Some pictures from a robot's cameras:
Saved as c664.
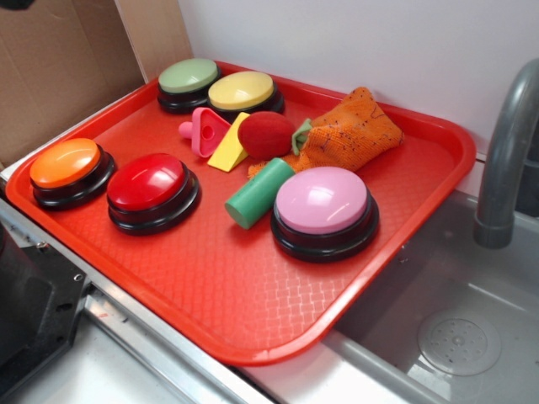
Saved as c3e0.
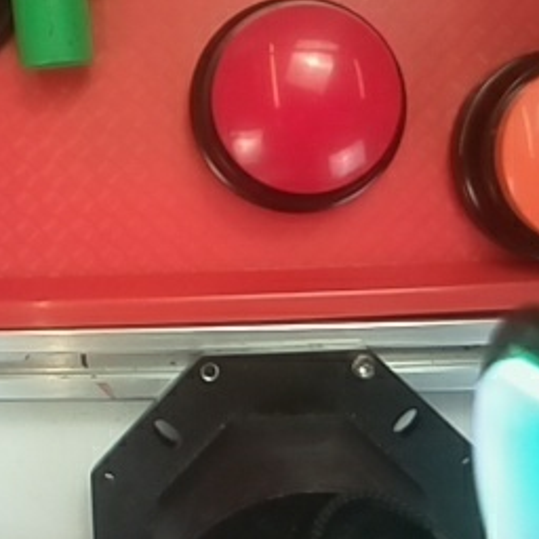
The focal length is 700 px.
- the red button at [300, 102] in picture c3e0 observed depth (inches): 10.2
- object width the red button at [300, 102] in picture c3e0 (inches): 3.2
